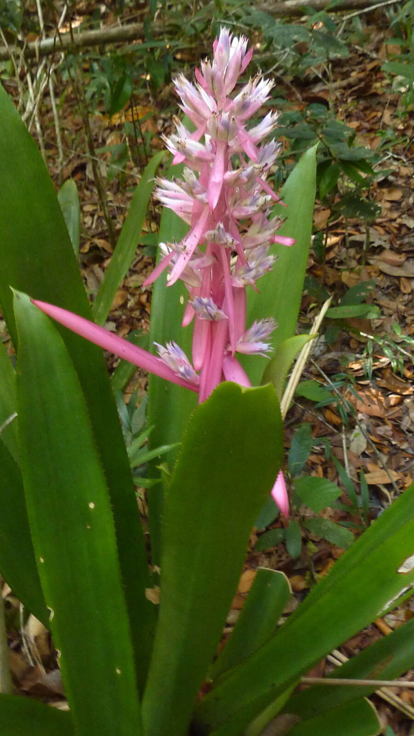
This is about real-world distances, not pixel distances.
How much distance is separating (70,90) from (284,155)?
1984 millimetres

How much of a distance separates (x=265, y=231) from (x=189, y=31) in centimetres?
151

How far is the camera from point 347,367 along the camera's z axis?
1.71 m

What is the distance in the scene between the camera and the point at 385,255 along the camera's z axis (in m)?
2.10

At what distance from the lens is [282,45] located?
1.38 meters

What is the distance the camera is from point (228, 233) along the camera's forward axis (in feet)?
1.82

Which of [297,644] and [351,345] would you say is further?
[351,345]

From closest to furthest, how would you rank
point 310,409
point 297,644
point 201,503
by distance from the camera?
point 201,503
point 297,644
point 310,409

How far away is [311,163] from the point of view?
2.72 feet

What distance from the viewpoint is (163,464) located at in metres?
0.62

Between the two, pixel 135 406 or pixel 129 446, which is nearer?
pixel 129 446

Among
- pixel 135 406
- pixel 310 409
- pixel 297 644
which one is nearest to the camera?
pixel 297 644

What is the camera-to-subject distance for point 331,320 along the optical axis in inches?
69.1

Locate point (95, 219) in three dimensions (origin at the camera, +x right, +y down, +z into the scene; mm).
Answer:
(-532, -710, 2537)

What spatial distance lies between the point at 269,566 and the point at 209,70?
114 centimetres

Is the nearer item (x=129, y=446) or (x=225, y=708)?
(x=225, y=708)

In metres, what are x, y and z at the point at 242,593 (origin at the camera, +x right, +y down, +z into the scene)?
(0.09, 0.56, 1.32)

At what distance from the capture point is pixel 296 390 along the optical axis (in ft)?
4.66

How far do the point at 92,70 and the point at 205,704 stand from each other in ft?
7.19

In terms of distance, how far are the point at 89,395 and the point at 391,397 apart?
1.25 m

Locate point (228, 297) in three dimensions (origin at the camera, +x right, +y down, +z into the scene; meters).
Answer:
(0.02, -0.08, 0.57)

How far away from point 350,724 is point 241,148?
2.38 ft

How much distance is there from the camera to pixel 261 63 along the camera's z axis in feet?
5.61
